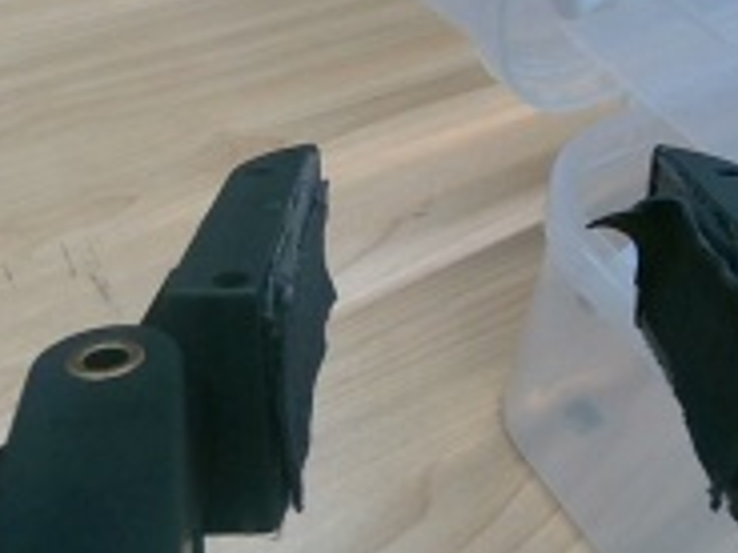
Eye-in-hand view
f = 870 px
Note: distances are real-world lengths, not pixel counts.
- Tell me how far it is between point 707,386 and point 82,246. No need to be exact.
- Around 27 cm.
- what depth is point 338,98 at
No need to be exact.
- I'd estimate 39 cm.
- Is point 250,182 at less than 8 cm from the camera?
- No
